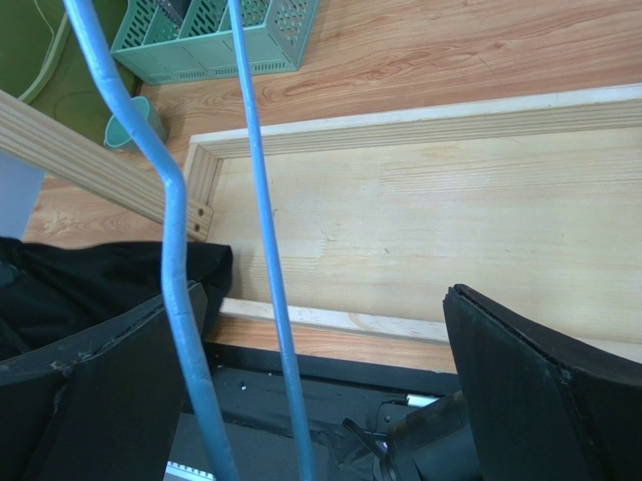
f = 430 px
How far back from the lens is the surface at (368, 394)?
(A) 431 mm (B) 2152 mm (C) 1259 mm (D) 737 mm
A

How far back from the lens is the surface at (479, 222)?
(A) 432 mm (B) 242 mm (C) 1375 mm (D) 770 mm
A

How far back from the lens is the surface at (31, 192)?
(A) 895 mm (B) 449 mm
A

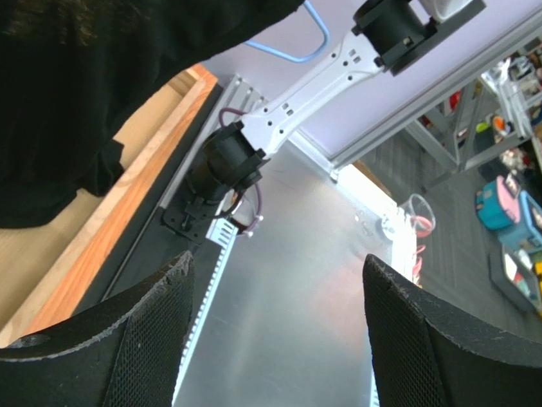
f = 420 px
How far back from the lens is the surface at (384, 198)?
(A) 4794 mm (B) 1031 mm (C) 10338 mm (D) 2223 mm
B

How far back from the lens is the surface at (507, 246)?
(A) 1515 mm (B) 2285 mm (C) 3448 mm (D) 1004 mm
C

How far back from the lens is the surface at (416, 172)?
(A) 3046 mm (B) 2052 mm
A

